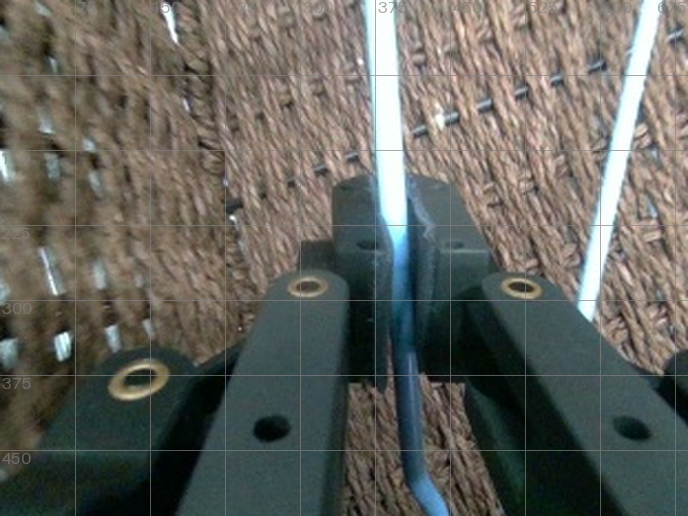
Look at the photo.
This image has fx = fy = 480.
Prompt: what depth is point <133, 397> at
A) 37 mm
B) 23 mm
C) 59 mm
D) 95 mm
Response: C

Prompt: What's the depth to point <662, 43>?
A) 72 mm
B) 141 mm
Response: B

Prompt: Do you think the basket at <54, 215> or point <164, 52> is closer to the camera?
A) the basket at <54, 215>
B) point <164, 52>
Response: A

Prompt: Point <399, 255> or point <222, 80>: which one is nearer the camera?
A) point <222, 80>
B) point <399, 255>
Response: B

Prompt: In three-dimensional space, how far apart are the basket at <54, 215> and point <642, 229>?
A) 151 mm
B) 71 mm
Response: A

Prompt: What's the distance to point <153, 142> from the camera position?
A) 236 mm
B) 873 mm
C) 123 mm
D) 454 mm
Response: C

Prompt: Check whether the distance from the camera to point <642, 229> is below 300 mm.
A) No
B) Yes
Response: B

